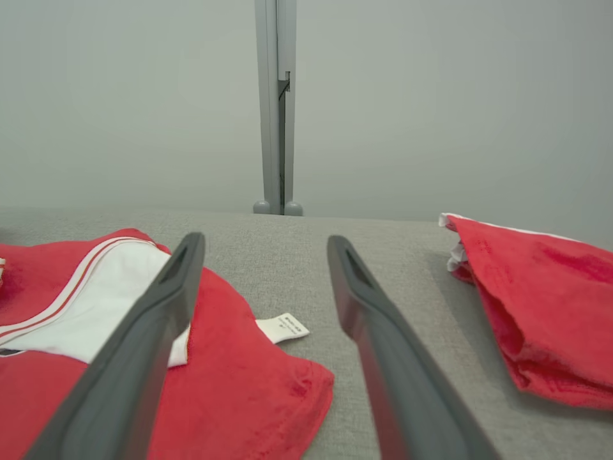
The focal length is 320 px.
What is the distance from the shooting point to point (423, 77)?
54.3 cm

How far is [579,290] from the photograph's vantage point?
21.2 cm

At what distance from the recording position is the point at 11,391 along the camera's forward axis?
146 millimetres

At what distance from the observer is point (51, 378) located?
154 millimetres

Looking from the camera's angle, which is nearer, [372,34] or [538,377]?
[538,377]

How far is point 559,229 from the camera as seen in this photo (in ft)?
2.170

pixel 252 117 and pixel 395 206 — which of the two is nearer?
pixel 252 117

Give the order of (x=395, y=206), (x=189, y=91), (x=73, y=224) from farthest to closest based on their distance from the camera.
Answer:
1. (x=395, y=206)
2. (x=189, y=91)
3. (x=73, y=224)

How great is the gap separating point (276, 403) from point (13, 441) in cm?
12.7

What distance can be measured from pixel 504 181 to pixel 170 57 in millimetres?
667

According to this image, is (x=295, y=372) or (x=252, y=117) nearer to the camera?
(x=295, y=372)

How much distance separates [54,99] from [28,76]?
6.7 cm

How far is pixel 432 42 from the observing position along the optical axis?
0.516 m

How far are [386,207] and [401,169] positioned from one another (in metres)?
0.084

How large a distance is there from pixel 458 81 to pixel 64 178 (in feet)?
2.787

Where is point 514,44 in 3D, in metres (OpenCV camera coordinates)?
(0.327, -0.292, 0.511)

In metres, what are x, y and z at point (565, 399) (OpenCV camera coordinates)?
(0.133, 0.087, 0.169)

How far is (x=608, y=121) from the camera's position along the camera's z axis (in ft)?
1.827

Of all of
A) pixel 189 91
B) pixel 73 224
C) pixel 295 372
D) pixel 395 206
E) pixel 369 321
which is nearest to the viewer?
pixel 369 321

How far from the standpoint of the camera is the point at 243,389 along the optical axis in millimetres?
163

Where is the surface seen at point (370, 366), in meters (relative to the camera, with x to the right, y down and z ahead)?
(0.015, 0.031, 0.073)

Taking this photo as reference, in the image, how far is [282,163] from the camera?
648 millimetres

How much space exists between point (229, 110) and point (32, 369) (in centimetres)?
53.0
